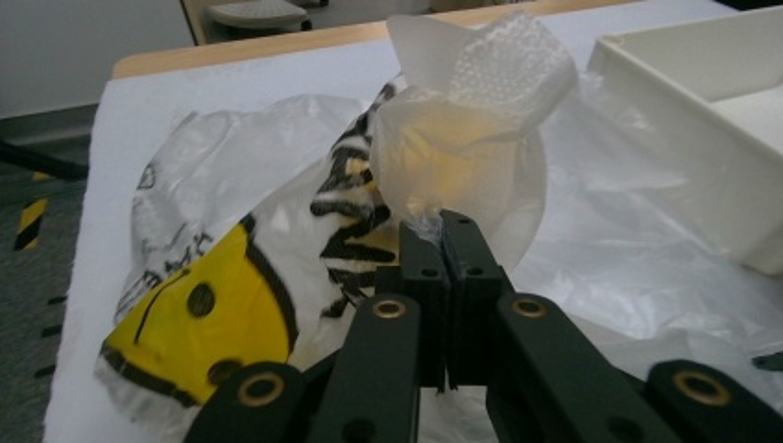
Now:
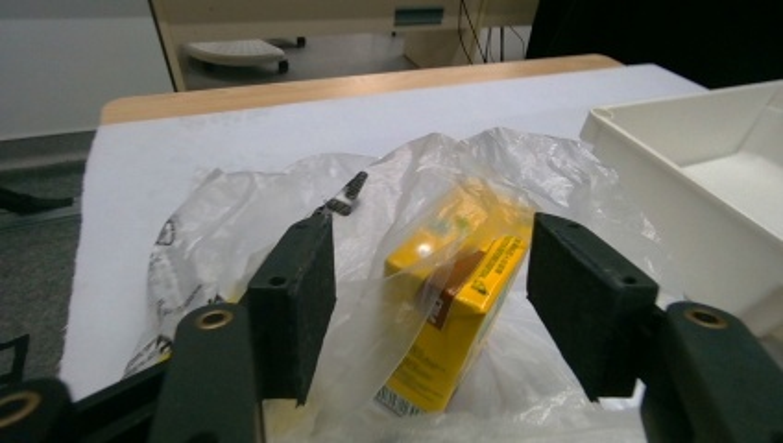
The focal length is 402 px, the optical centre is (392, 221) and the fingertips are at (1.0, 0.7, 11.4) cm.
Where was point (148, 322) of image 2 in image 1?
[134, 260]
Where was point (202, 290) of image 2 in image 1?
[187, 228]
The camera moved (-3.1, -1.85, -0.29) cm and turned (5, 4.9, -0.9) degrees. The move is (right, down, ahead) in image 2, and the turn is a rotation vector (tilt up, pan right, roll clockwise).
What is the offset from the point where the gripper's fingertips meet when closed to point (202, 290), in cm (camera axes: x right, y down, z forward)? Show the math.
In image 1: (187, 228)
Lens distortion: small
Corrected for the turn = (187, 228) rotated by (-5, -4.9, 0.9) degrees = (140, 261)
Shift in x = 140 - 202 = -62 px
Pixels from centre = 140 - 392 = -252 px
Depth = (focal length * move right - pixels from centre * move ahead) / shift = (402 * (-3.1) - (-252) * (-0.29)) / (-62) = (-1246.2 - 73.08) / (-62) = -1319.28 / (-62) = 21.3 cm
Right of the camera = (x - centre x) * depth / focal length = (202 - 392) * 21.3 / 402 = -10.1 cm
Down from the camera = (y - centre y) * depth / focal length = (290 - 221) * 21.3 / 402 = 3.7 cm
From the fingertips = (right, down, depth) - fingertips = (-10.1, 3.7, 21.3) - (1.0, 0.7, 11.4) = (-11.1, 3.0, 9.9) cm
Between the fingers? no
